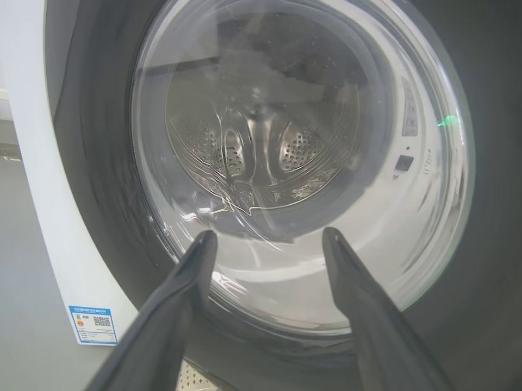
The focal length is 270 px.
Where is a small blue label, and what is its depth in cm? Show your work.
Pixel: (92, 319)
Opposite edges: (73, 324), (114, 326)
Apparent size = √((114 - 73)² + (326 - 324)²) = 41 px
Physical size ≈ 7.0 cm
Depth = focal length × physical size / apparent size = 270 × 7.0 / 41 = 46.1 cm
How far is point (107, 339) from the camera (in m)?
0.475
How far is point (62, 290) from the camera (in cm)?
40.8
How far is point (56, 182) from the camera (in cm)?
31.6
